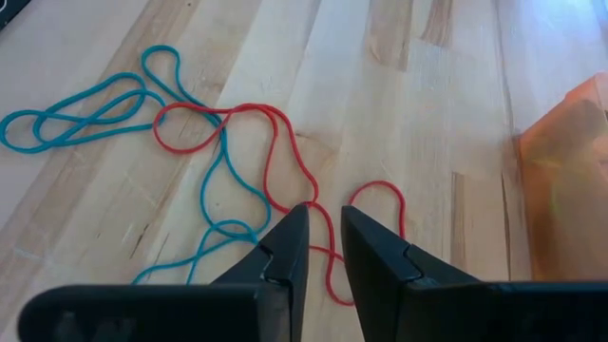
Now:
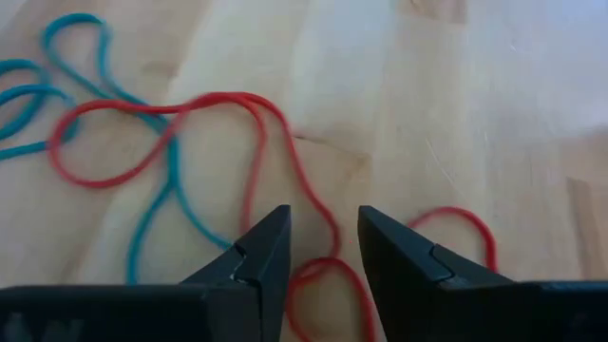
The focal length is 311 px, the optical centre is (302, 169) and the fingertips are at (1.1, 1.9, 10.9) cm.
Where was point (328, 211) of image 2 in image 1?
[312, 178]
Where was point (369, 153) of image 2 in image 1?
[338, 147]
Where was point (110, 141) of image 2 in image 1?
[186, 127]
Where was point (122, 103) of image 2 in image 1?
[192, 104]
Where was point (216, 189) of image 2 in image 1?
[248, 161]
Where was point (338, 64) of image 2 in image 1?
[323, 90]
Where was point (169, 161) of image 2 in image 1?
[221, 141]
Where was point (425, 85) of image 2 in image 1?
[375, 108]
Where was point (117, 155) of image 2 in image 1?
[190, 136]
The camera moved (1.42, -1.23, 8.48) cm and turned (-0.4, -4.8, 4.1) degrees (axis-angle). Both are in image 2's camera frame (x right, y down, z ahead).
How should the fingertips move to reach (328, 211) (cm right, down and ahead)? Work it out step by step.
Same point in image 1: (312, 178)
Lens distortion: small
With the camera's turn undone = (312, 178) rotated by (0.4, 4.8, -4.1) degrees = (339, 174)
Disparity in y = 174 - 211 = -37 px
Pixels from centre = 174 - 169 = 5 px
Depth = (focal length * move down - pixels from centre * move ahead) / disparity = (311 * (-1.23) - 5 * 8.48) / (-37) = (-382.53 - 42.4) / (-37) = -424.93 / (-37) = 11.5 cm
Right of the camera = (x - centre x) * depth / focal length = (328 - 302) * 11.5 / 311 = 1.0 cm
Down from the camera = (y - centre y) * depth / focal length = (211 - 169) * 11.5 / 311 = 1.6 cm
From the fingertips = (right, down, depth) - fingertips = (1.0, 1.6, 11.5) - (1.1, 1.9, 10.9) = (-0.1, -0.3, 0.6) cm
Between the fingers? maybe
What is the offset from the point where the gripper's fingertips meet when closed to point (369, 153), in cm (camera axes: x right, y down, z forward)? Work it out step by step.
Same point in image 1: (338, 147)
Lens distortion: small
With the camera's turn undone = (338, 147) rotated by (0.4, 4.8, -4.1) degrees = (363, 141)
Disparity in y = 141 - 153 = -12 px
Pixels from centre = 141 - 169 = -28 px
Depth = (focal length * move down - pixels from centre * move ahead) / disparity = (311 * (-1.23) - (-28) * 8.48) / (-12) = (-382.53 - (-237.44)) / (-12) = -145.09 / (-12) = 12.1 cm
Right of the camera = (x - centre x) * depth / focal length = (369 - 302) * 12.1 / 311 = 2.6 cm
Down from the camera = (y - centre y) * depth / focal length = (153 - 169) * 12.1 / 311 = -0.6 cm
From the fingertips = (right, down, depth) - fingertips = (2.6, -0.6, 12.1) - (1.1, 1.9, 10.9) = (1.5, -2.5, 1.2) cm
Between the fingers? no
